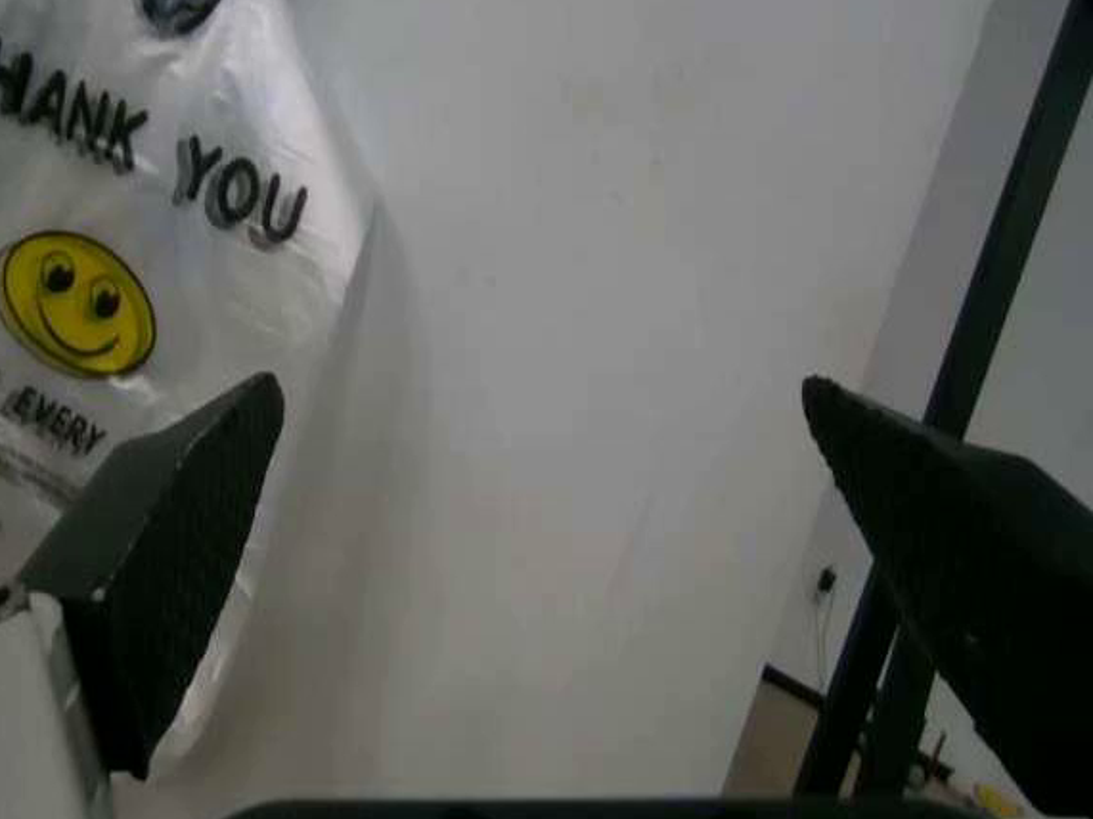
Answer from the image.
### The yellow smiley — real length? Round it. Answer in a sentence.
It measures roughly 10 cm.

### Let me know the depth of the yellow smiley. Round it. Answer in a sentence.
It's 39 cm away.

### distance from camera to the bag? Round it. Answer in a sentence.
The bag sits about 38 cm away.

